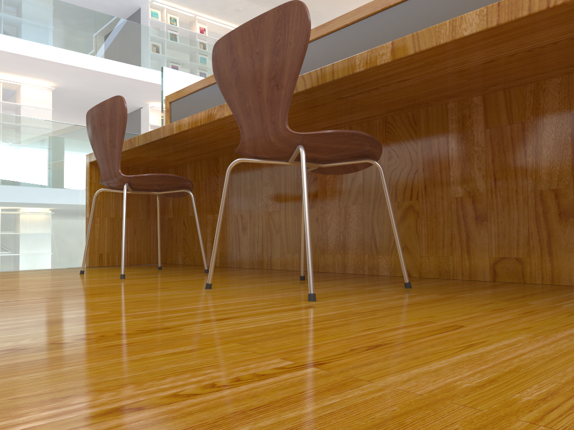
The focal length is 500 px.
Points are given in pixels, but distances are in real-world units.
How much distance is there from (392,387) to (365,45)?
5.47 feet

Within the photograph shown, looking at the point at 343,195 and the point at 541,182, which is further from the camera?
the point at 343,195

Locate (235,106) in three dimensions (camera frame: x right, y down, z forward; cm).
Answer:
(-14, -29, 134)

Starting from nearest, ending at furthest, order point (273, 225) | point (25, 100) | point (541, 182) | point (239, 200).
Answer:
1. point (541, 182)
2. point (273, 225)
3. point (239, 200)
4. point (25, 100)

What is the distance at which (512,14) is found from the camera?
0.98 metres

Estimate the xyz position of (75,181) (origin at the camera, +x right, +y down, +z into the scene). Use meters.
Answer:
(-1.13, -0.18, 2.65)

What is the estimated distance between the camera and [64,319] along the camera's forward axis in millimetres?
866

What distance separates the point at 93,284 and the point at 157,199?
0.75 meters

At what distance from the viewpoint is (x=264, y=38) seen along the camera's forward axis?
47.6 inches

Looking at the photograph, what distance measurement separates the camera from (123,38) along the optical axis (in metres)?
8.02

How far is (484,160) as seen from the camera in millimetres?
1484

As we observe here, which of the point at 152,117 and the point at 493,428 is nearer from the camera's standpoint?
the point at 493,428

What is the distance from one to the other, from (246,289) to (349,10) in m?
8.86

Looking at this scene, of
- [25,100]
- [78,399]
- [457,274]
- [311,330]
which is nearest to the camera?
[78,399]

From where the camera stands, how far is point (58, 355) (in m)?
0.59

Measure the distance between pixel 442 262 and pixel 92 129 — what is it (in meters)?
1.46

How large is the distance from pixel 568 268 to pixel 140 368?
1187 mm

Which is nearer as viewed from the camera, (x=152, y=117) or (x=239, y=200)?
(x=239, y=200)

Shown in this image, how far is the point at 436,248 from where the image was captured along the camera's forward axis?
1598 mm

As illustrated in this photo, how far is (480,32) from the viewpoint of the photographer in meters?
1.03

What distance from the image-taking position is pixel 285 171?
7.06 ft

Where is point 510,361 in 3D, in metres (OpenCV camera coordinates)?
(0.24, 0.16, 0.53)

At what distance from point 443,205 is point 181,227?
164 cm
